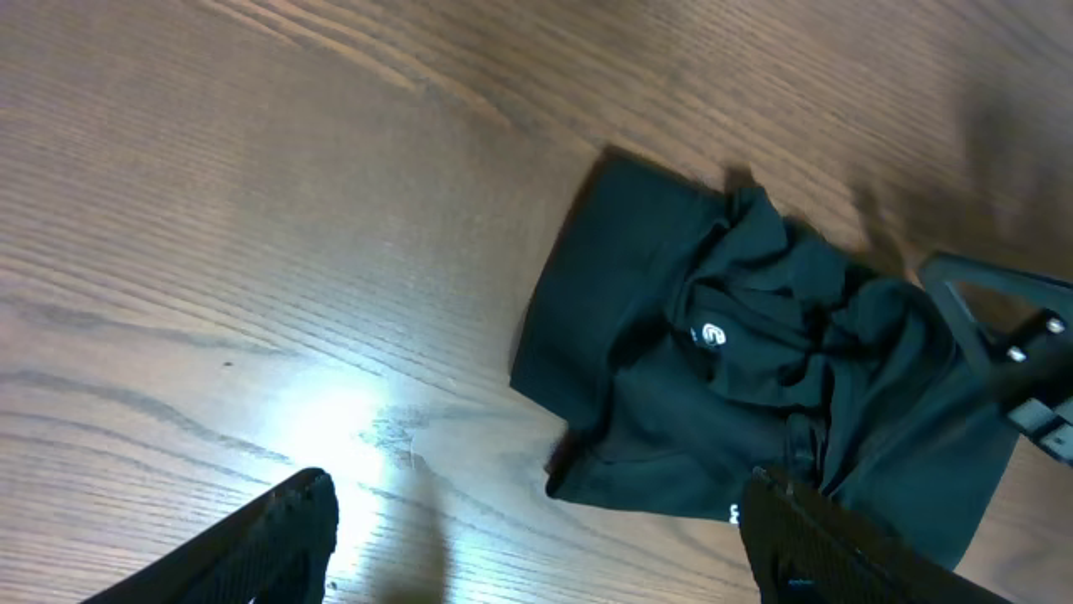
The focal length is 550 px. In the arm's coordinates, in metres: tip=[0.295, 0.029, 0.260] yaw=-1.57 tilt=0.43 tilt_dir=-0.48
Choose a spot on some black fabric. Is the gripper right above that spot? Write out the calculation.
Black fabric: at (832, 395)
Where the gripper would land: (454, 320)
Offset right in the picture: about 0.263 m
Offset up in the picture: about -0.053 m
Picture right, in the arm's axes = (cos(yaw), sin(yaw)) = (cos(-1.57), sin(-1.57)) = (0.001, -1.000)
Picture up, in the arm's axes = (-sin(yaw), cos(yaw)) = (1.000, 0.001)
Move = offset right * picture right + offset up * picture up = 0.263 * (0.001, -1.000) + (-0.053) * (1.000, 0.001) = (-0.053, -0.263) m
Target = tip + move = (0.295, 0.029) + (-0.053, -0.263) = (0.242, -0.234) m
Length of the move = sqrt((-0.053)^2 + (-0.263)^2) = 0.268 m
Lined up (within 0.02 m)? 0.268 >= 0.02, so no
